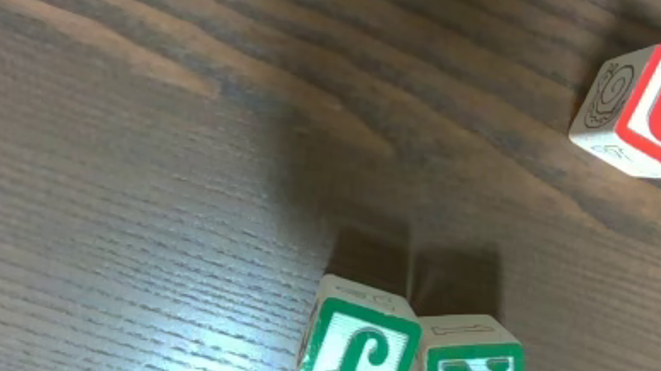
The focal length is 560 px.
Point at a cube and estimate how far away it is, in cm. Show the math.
Pixel: (359, 346)
Edge pixels: (307, 332), (411, 364)
Size in the image = √((411 - 307)² + (364 - 332)²) = 109 px
Real size ≈ 3.1 cm
Distance from the camera = focal length × real size / size in the image = 560 × 3.1 / 109 = 15.9 cm
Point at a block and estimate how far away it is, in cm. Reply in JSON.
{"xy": [648, 125], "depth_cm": 16.0}
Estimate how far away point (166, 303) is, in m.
0.180
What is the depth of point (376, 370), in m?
0.159
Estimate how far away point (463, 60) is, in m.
0.183
